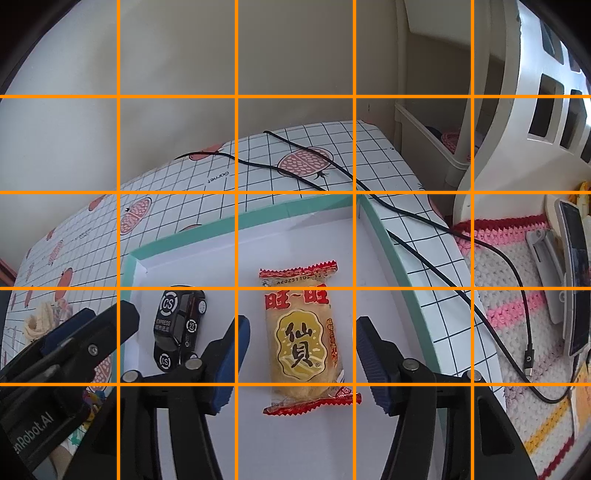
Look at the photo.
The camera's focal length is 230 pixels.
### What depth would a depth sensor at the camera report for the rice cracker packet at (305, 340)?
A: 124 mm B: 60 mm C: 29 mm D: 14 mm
A: 124 mm

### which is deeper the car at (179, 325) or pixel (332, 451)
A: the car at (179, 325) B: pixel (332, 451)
A: the car at (179, 325)

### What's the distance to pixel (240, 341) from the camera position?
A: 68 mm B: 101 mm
B: 101 mm

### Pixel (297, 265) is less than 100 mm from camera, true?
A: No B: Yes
A: No

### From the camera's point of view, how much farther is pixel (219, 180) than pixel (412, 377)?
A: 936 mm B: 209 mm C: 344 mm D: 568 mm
B: 209 mm

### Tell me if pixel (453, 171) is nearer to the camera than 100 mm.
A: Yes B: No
B: No

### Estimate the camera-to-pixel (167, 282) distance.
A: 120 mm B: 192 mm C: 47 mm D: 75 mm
B: 192 mm

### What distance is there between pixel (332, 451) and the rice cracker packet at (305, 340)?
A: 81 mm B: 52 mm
A: 81 mm

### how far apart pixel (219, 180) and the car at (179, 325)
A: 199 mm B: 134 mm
A: 199 mm

